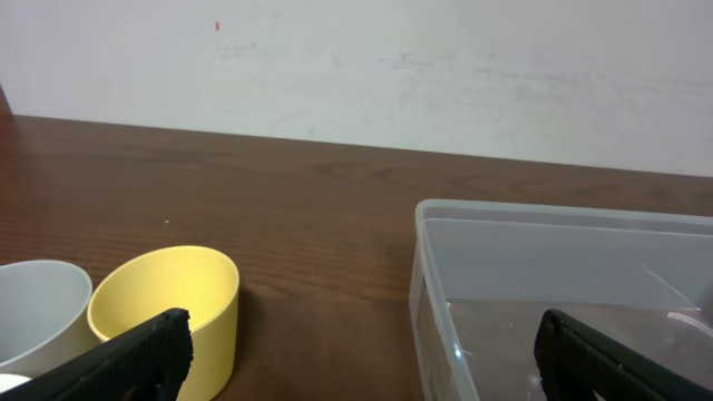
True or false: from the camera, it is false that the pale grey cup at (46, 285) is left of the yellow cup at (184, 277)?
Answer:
false
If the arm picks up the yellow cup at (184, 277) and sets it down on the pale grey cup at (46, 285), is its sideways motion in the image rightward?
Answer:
no
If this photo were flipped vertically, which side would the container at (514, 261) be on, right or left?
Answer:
right
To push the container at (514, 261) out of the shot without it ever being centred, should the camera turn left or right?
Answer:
left
